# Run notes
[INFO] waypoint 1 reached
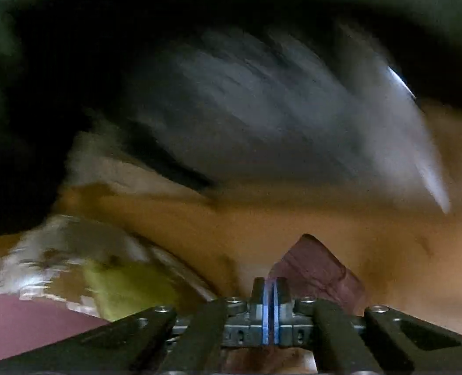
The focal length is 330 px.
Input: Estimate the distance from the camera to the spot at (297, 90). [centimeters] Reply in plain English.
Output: Approximately 15.4 cm.
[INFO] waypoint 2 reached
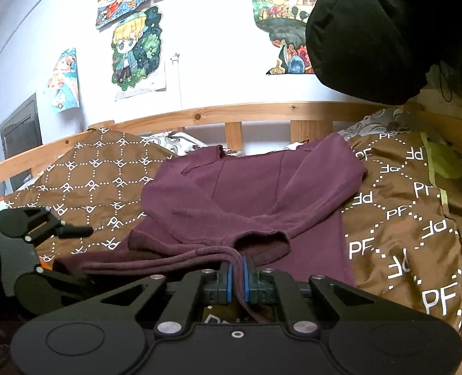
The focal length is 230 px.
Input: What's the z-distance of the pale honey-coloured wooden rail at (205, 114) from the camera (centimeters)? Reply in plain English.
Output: Roughly 66.1 cm.
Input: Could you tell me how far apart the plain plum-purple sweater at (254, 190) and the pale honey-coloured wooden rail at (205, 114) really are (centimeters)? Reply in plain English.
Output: They're about 35.4 cm apart.
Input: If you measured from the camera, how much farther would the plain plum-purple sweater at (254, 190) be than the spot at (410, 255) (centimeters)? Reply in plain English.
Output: Around 25.1 cm deeper.
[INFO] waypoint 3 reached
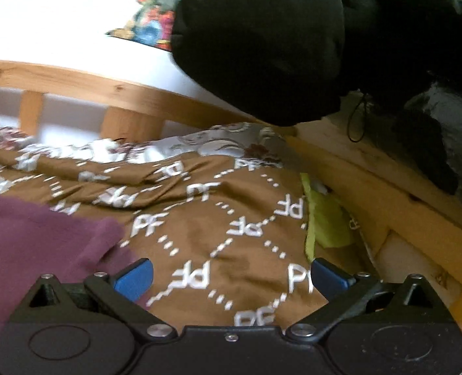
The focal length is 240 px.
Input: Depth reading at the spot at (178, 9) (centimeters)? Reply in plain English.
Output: Looks like 23.0 cm.
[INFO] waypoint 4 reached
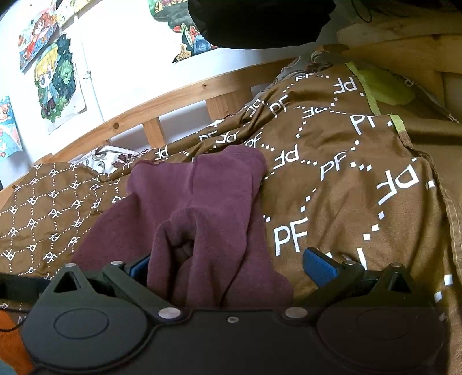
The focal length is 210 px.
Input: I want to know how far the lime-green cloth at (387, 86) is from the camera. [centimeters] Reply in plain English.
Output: Estimated at 20.4 cm.
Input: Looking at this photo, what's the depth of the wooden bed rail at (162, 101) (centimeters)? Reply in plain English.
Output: That's 49.8 cm.
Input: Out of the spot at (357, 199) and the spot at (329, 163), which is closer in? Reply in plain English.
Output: That's the spot at (357, 199).
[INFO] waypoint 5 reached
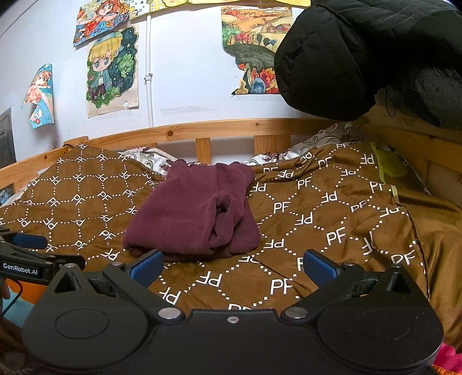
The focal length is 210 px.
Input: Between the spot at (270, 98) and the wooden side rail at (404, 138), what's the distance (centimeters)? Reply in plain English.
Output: About 44.9 cm apart.
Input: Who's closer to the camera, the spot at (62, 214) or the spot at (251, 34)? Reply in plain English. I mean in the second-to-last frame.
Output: The spot at (251, 34) is closer to the camera.
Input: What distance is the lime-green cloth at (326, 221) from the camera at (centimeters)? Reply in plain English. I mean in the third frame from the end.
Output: Roughly 27.8 cm.
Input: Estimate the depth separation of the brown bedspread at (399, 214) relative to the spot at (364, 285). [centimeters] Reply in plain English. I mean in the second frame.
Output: 4.8 cm farther.
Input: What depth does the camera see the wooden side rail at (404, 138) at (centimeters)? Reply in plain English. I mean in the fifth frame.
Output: The wooden side rail at (404, 138) sits about 39.2 cm away.
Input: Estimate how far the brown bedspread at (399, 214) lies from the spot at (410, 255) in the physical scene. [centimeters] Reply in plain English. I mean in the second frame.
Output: approx 8.5 cm
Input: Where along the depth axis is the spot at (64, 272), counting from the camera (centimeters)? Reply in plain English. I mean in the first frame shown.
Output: It's about 30.8 cm away.
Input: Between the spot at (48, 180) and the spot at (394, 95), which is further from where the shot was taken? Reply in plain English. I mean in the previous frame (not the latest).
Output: Probably the spot at (48, 180).
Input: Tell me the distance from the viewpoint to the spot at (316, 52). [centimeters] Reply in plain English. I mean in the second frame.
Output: Its depth is about 35.4 cm.
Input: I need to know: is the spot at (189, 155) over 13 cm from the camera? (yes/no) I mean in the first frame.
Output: yes
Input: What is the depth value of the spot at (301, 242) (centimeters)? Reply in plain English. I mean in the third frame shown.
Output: 24.8 cm or so.
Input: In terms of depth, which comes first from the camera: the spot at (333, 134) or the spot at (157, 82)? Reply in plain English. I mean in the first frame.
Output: The spot at (333, 134) is in front.
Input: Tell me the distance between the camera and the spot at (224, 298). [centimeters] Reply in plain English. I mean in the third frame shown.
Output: Around 18.3 cm.
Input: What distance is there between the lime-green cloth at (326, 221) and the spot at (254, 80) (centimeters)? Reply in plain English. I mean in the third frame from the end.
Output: roughly 18.1 cm
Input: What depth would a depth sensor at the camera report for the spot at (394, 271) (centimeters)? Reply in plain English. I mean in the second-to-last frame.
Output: Maybe 7.2 cm.
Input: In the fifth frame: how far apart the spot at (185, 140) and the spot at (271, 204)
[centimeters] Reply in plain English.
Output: About 39.8 cm, straight-line.
